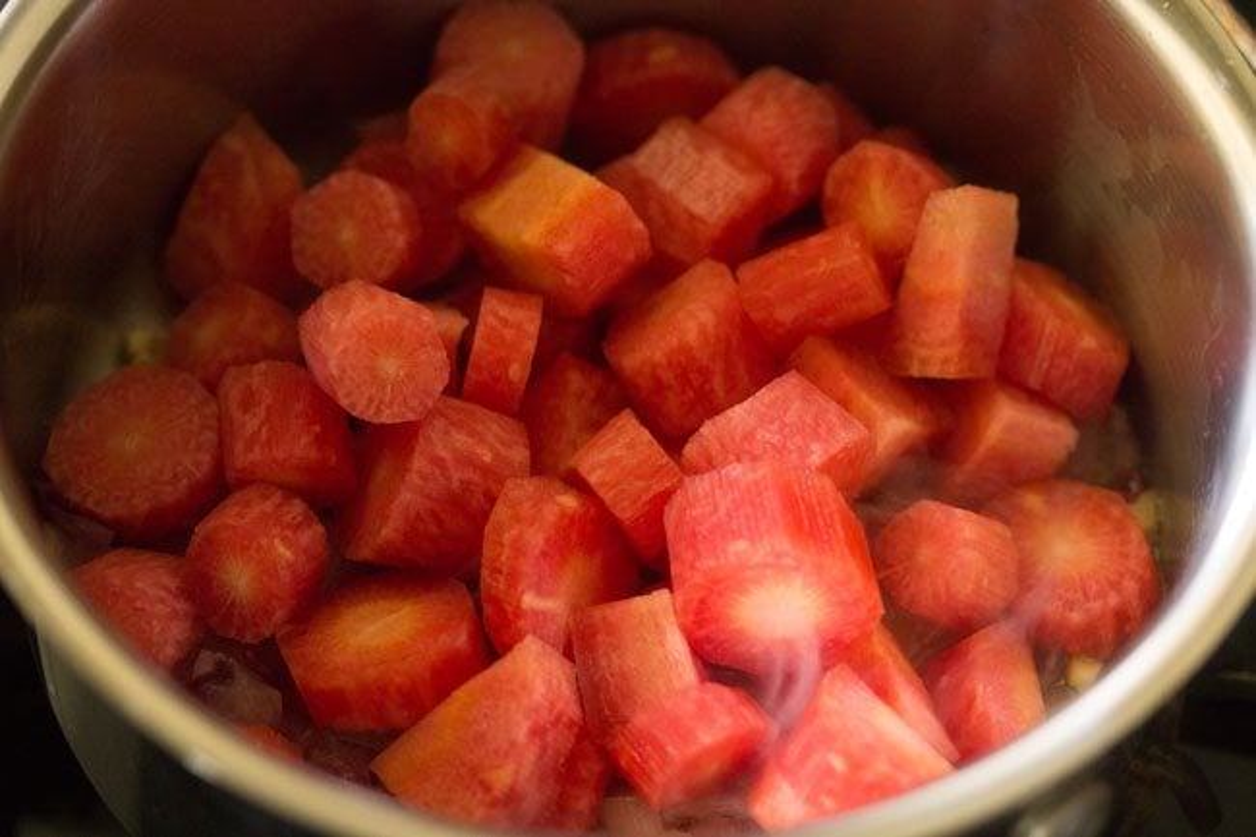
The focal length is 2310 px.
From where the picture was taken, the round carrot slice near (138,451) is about 37.0 cm away.
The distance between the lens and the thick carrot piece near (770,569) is 34.4 cm.
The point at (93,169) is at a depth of 38.0 cm.
